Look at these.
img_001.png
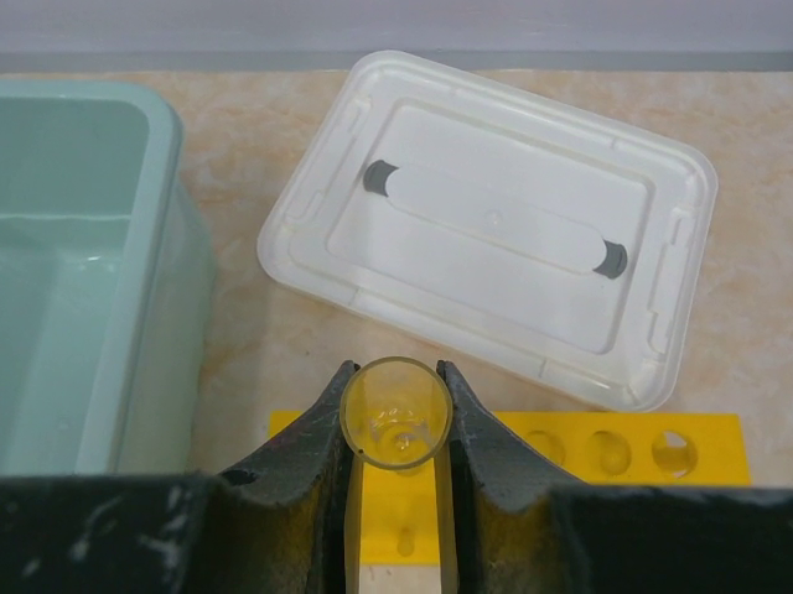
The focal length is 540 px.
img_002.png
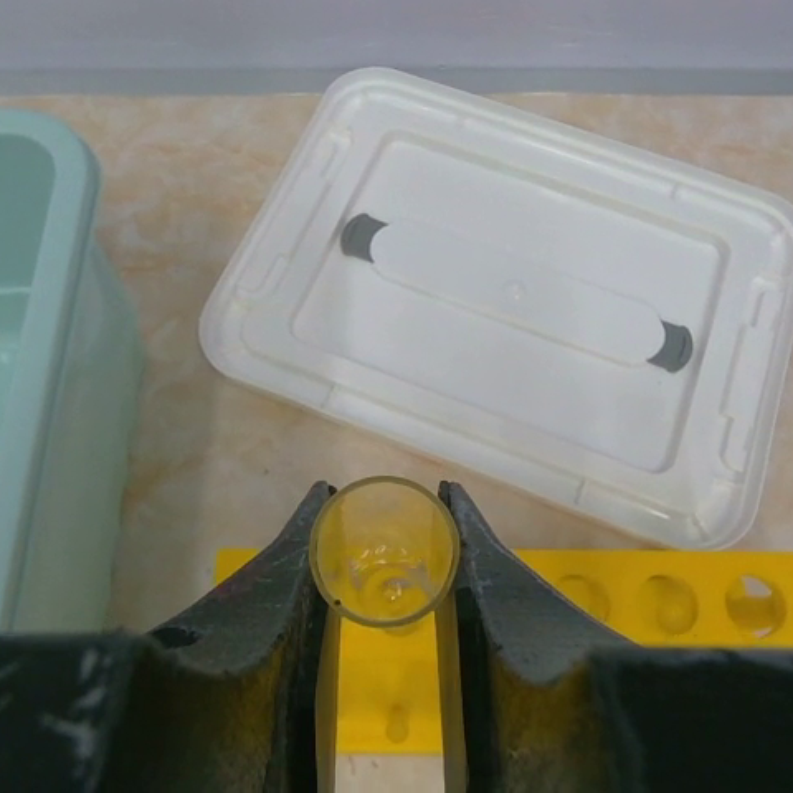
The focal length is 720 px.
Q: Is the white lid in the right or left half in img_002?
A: right
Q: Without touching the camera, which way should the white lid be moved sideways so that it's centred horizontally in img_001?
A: left
